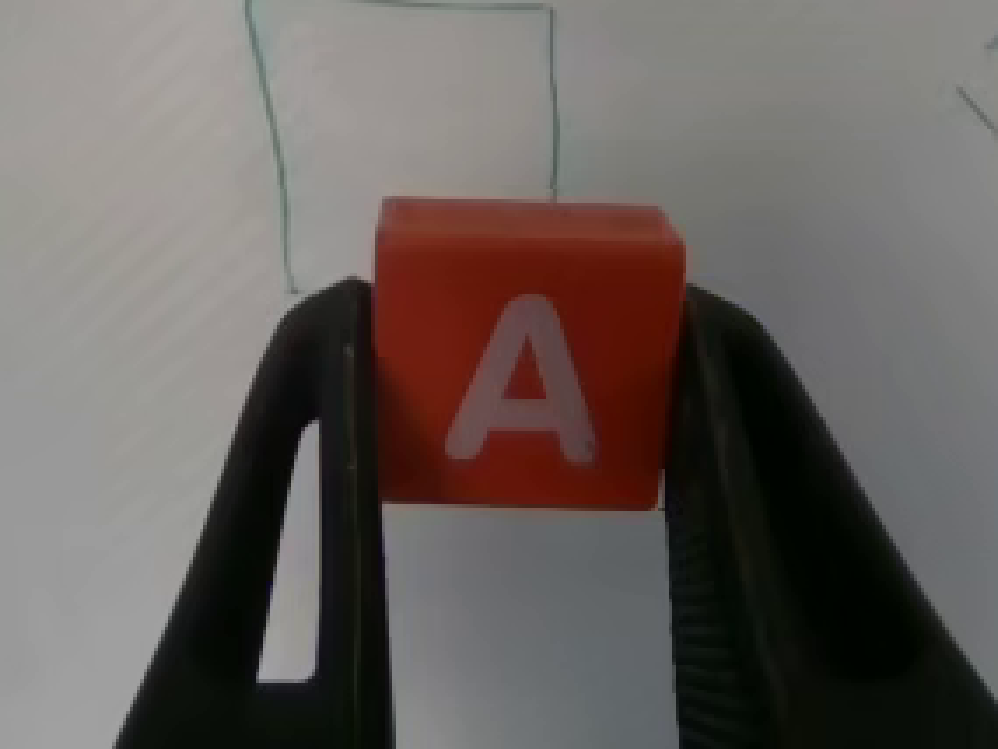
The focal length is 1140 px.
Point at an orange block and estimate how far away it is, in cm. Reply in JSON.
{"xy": [523, 288], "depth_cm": 10.7}
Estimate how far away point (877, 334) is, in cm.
19.3
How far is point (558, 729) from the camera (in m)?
0.21
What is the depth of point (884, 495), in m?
0.20
